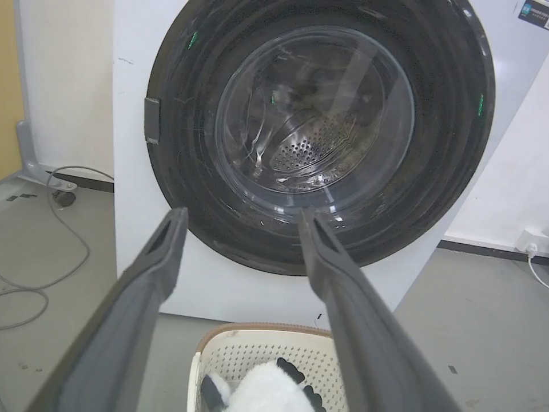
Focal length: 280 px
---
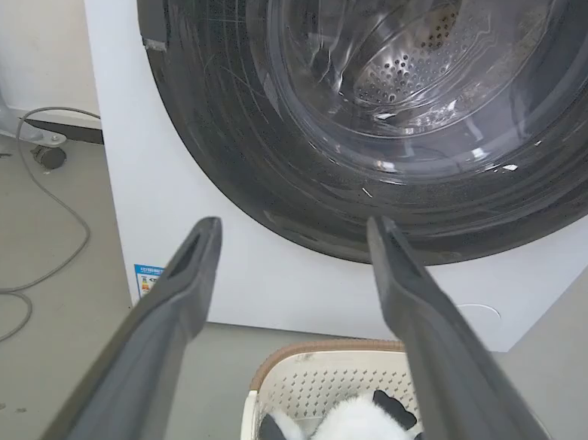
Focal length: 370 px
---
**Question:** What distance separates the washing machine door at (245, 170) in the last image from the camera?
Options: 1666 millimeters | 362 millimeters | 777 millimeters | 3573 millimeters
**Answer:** 362 millimeters

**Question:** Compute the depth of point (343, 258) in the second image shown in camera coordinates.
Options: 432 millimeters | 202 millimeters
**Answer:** 432 millimeters

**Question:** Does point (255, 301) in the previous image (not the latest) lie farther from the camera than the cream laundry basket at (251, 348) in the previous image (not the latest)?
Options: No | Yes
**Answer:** Yes

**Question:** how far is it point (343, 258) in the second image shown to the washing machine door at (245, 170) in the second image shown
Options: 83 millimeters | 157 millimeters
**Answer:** 157 millimeters

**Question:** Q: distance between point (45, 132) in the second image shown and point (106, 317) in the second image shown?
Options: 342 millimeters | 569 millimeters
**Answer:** 569 millimeters

